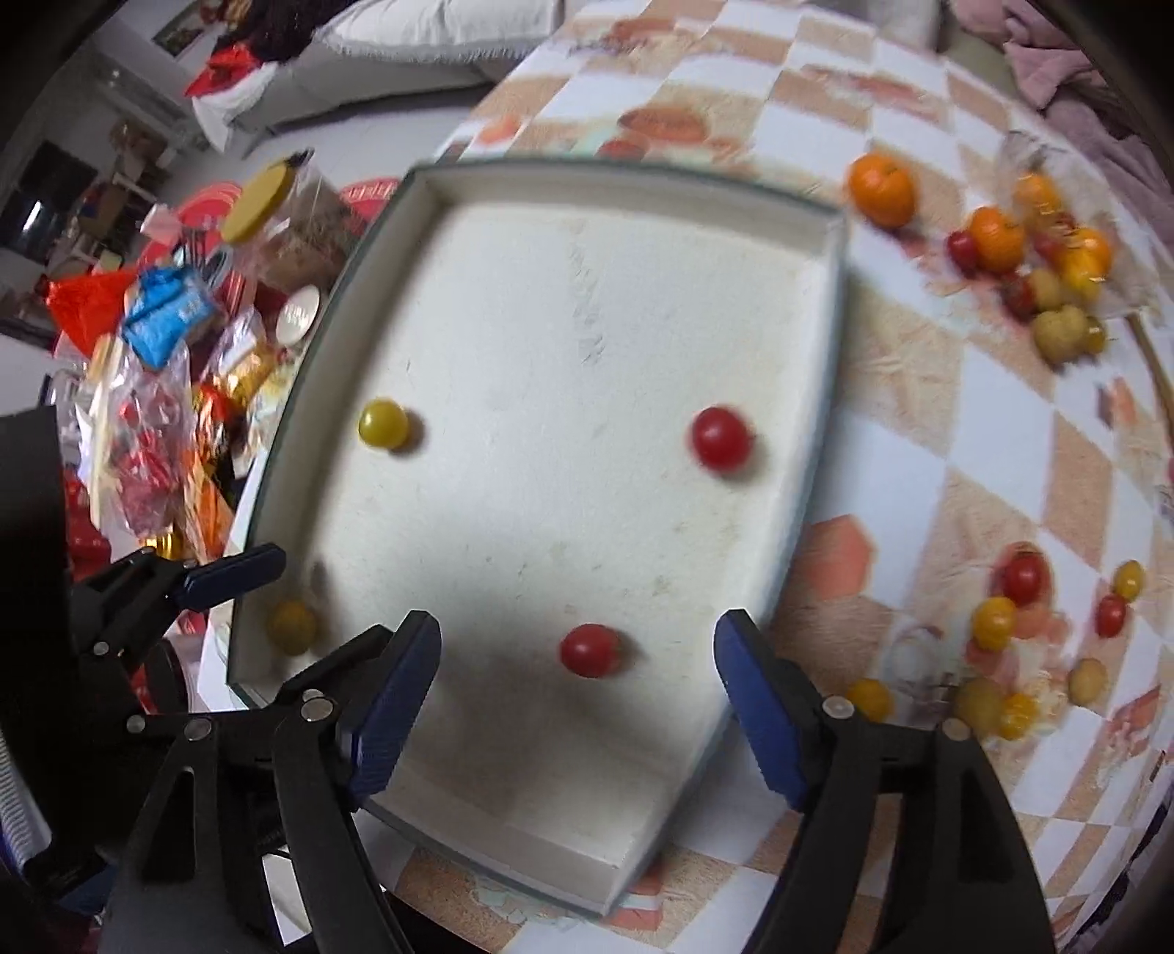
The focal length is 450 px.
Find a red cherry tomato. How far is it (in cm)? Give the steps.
Position in the image: (723, 442)
Endpoints: (701, 412), (740, 467)
Apparent size = √((740 - 701)² + (467 - 412)²) = 67 px
Actual size ≈ 2.2 cm
Depth = focal length · actual size / apparent size = 450 · 2.2 / 67 = 14.8 cm
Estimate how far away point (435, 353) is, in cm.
19.1
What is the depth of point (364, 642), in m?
0.141
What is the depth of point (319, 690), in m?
0.117
